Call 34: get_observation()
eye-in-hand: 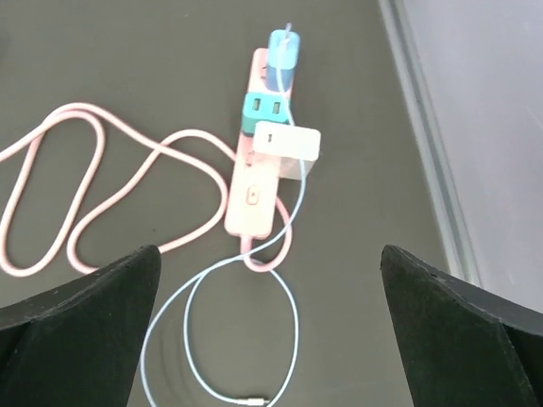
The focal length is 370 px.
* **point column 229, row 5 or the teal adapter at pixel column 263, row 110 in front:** The teal adapter at pixel column 263, row 110.
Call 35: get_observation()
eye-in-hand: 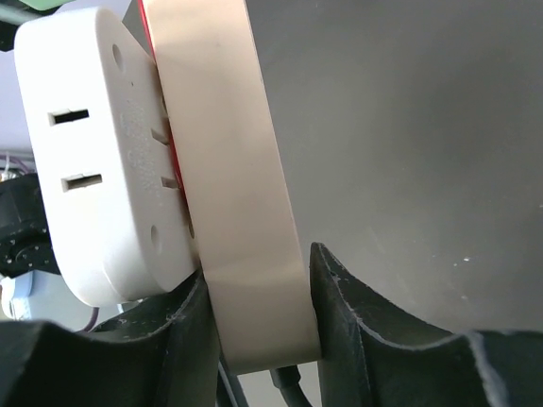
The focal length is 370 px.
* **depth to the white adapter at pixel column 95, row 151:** 0.083m.
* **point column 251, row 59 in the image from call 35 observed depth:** 0.107m.
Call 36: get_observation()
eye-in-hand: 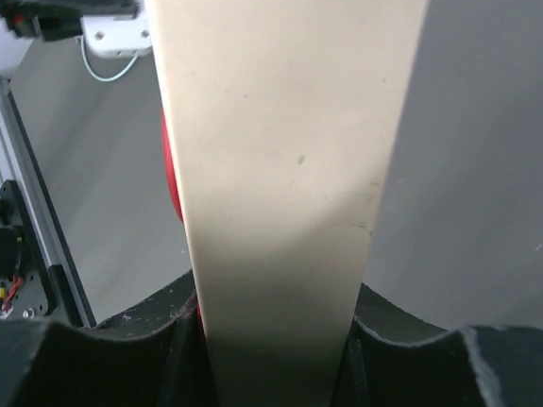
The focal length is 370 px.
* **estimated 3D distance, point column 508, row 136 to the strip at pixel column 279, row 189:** 0.191m.
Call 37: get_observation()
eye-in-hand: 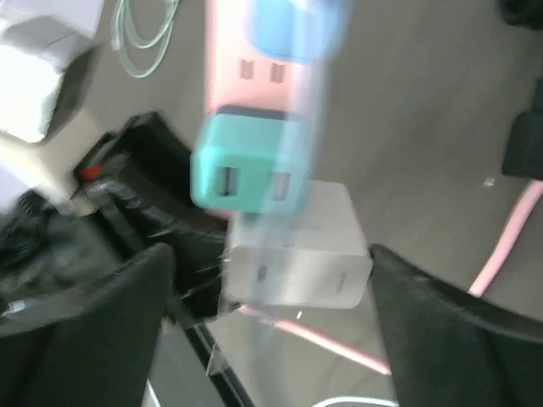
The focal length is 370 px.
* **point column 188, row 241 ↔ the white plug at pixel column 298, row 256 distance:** 0.069m.
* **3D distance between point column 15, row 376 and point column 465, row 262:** 0.235m.
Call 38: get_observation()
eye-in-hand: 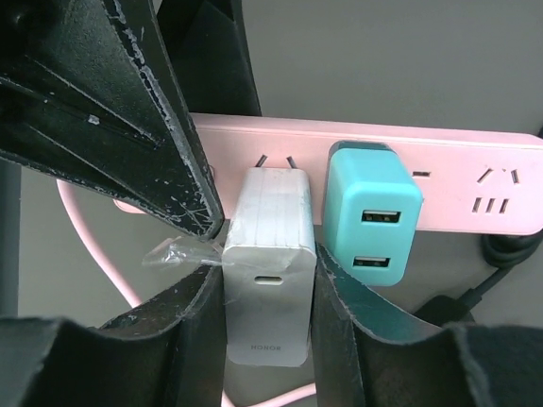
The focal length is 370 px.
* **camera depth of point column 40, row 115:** 0.114m.
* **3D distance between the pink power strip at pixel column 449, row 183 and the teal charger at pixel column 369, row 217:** 0.061m.
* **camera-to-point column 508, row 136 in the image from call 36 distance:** 0.198m.
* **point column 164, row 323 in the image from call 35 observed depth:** 0.075m.
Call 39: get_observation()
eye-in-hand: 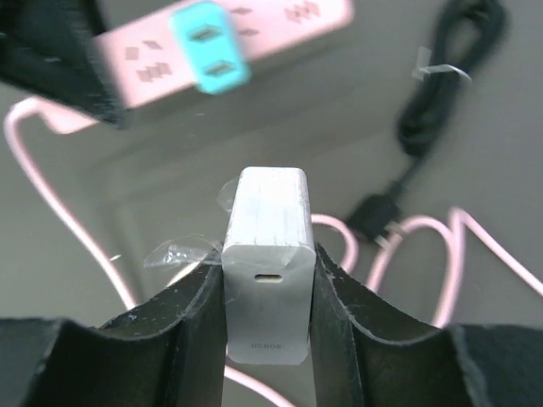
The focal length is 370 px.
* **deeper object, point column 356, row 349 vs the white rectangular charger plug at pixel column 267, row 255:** The white rectangular charger plug at pixel column 267, row 255.
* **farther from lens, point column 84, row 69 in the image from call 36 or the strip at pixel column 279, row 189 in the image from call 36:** Point column 84, row 69 in the image from call 36.
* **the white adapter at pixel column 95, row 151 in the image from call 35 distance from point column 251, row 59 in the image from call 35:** 0.051m.
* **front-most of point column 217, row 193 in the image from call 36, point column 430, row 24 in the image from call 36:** Point column 217, row 193 in the image from call 36.
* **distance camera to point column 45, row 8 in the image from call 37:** 0.586m.
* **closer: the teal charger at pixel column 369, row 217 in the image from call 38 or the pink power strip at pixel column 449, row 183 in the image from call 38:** The teal charger.
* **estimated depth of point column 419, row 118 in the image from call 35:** 0.218m.
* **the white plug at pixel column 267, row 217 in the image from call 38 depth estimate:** 0.125m.
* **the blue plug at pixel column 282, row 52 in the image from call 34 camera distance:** 0.349m.
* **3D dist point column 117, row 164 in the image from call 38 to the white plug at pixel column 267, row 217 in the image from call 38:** 0.051m.
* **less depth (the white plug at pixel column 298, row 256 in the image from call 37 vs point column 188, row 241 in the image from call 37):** The white plug at pixel column 298, row 256 in the image from call 37.
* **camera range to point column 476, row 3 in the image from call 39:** 0.318m.
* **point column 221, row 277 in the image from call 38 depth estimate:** 0.112m.
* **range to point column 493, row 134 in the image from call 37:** 0.216m.
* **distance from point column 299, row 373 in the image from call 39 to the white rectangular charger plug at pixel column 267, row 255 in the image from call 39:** 0.211m.
